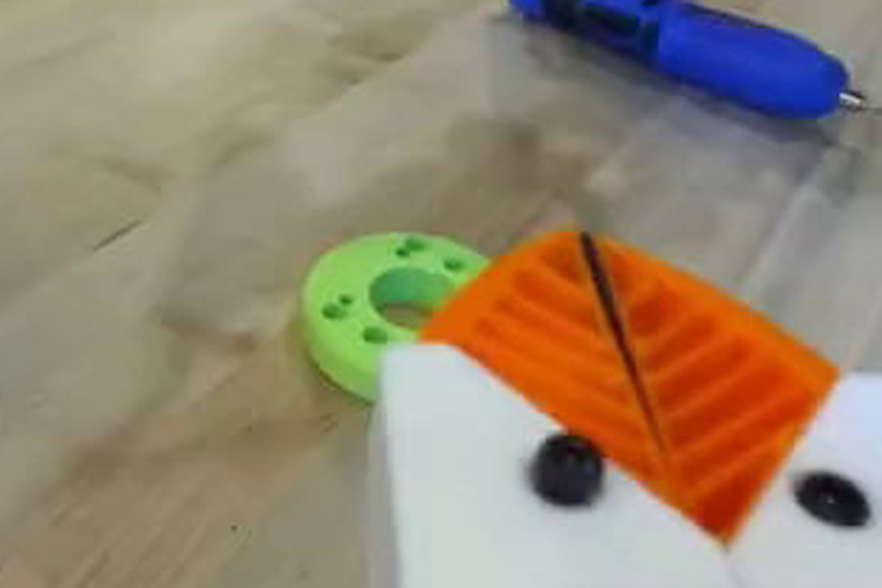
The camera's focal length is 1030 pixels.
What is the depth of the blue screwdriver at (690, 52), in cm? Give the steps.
Real size ≈ 4.3 cm
Edges: (681, 81), (705, 9)
Size in pixels = sqrt((705 - 681)^2 + (81 - 9)^2) = 76 px
Distance from the camera = focal length * real size / size in pixels = 1030 * 4.3 / 76 = 58.3 cm
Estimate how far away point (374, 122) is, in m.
0.546
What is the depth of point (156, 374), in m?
0.386
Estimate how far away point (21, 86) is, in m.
0.538
